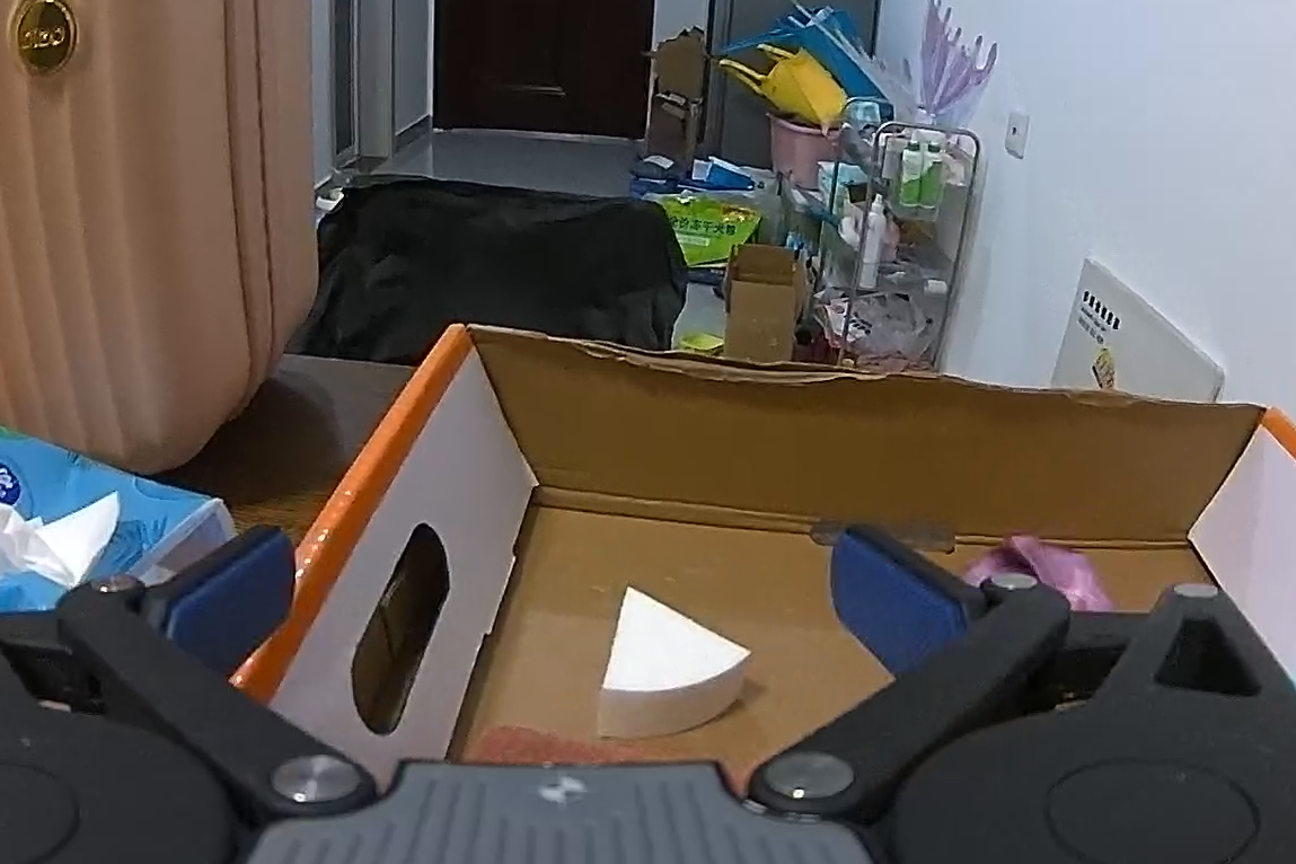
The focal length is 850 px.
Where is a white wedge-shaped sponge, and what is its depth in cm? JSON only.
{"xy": [672, 675], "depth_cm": 20.9}
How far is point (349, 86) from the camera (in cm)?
350.2
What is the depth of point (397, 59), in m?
3.843
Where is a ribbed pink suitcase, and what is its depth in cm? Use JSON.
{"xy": [15, 109], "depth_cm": 22.8}
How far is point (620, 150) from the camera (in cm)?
437.0
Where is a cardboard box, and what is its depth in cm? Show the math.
Location: (767, 282)
Edge pixels: (727, 300), (800, 308)
Span in pixels = √((800 - 727)² + (308 - 300)²) = 73 px
Real span ≈ 17.5 cm
Depth = focal length × real span / span in pixels = 850 × 17.5 / 73 = 203.8 cm
